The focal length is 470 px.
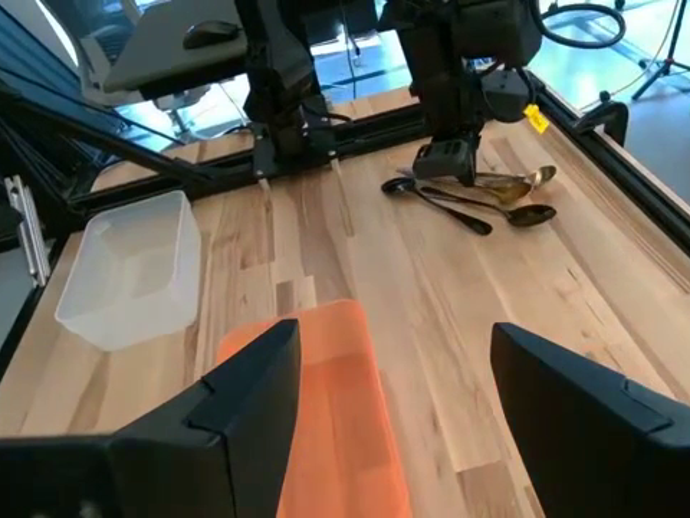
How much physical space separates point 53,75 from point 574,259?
3.229 m

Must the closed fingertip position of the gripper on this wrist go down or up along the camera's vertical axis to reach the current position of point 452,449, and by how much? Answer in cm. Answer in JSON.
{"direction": "down", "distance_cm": 13.0}

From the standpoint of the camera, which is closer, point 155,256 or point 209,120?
point 155,256

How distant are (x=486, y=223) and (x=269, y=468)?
47.8 centimetres

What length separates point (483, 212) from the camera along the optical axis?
1.766ft

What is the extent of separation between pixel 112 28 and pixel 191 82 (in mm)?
1382

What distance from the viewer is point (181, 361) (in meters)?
0.484

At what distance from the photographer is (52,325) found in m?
0.568

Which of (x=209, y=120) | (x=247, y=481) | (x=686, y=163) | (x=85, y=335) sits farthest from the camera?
(x=209, y=120)

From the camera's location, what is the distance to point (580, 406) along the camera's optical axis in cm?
7.0

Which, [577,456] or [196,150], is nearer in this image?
[577,456]

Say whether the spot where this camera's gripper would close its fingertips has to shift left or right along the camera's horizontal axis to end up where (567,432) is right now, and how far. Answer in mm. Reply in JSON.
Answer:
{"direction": "right", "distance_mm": 21}

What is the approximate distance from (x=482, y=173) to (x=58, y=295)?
567mm

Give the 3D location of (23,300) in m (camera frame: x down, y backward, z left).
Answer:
(0.054, -0.622, 0.420)

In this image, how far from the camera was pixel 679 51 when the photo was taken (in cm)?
231.5

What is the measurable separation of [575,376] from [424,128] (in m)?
0.645

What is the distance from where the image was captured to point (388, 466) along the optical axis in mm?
358

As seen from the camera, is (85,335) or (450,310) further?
(85,335)

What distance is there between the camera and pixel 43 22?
2747mm

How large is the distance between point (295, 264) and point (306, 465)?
240 mm

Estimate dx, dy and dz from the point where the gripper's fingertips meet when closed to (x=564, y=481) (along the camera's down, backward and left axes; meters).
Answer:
(0.019, 0.033, -0.021)

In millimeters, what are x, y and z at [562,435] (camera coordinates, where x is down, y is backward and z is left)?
(29, -75, -36)

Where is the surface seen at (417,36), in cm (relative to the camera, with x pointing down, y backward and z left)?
(-21.1, -43.8, -7.0)

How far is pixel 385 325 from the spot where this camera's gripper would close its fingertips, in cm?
35.2

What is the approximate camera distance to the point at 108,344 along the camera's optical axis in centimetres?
50.6

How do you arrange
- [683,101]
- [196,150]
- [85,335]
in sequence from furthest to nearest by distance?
[683,101] > [196,150] > [85,335]

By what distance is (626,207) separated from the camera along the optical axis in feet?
1.614
